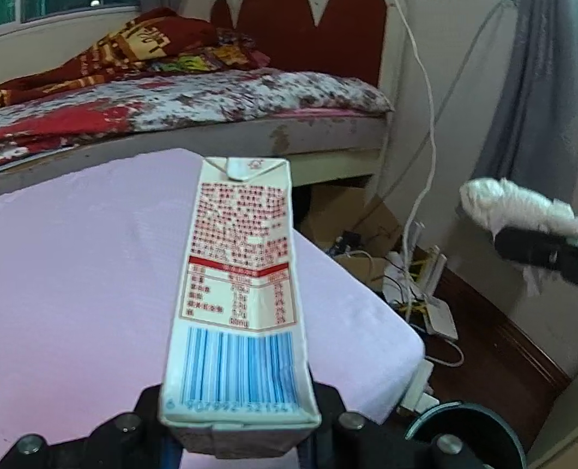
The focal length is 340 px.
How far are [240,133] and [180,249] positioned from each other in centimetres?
47.3

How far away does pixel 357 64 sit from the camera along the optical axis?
1.043 metres

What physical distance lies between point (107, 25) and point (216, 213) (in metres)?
2.104

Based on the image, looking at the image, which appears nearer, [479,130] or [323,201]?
[479,130]

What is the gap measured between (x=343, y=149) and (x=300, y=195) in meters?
0.234

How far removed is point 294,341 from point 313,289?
0.700ft

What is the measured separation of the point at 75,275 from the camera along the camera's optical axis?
0.899ft

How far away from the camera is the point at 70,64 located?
47.49 inches

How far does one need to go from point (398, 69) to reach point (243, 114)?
59.9 cm

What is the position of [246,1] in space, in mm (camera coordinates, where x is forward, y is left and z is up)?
(1419, 162, 1217)

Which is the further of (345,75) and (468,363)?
(345,75)

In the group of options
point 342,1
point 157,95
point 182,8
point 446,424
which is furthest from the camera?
point 182,8

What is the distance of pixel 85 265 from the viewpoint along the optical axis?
289 millimetres

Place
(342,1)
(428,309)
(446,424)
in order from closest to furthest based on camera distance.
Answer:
(446,424) < (428,309) < (342,1)

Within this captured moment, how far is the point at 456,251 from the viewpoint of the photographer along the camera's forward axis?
0.986 meters

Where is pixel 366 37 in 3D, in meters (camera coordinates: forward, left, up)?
(0.976, -0.285, 0.673)

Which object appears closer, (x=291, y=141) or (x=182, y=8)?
(x=291, y=141)

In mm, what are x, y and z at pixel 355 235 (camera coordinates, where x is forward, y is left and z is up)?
(1126, -226, 1)

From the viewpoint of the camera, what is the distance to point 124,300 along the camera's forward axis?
0.256 meters

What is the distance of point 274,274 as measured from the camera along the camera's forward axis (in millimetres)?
97

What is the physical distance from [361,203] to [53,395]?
3.556ft

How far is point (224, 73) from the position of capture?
1.226 m

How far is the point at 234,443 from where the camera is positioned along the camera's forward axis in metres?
0.069
